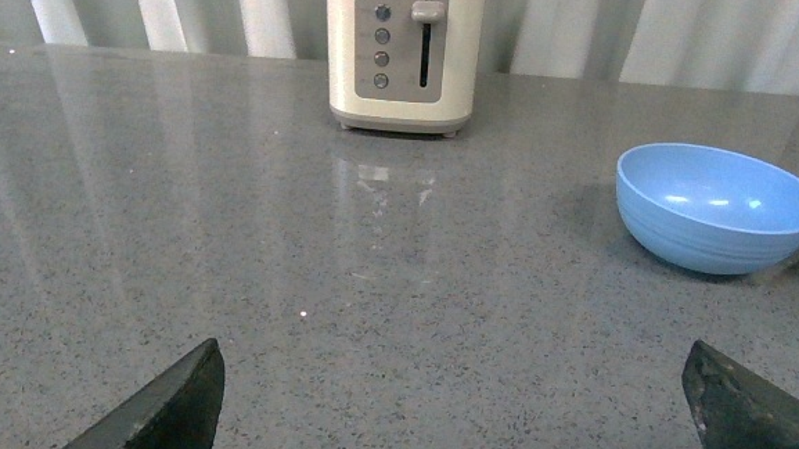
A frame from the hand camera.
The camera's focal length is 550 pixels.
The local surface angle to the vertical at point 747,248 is 14 degrees.
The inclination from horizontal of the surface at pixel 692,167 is 72 degrees.
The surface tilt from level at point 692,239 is 76 degrees.
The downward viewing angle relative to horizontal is 31 degrees.
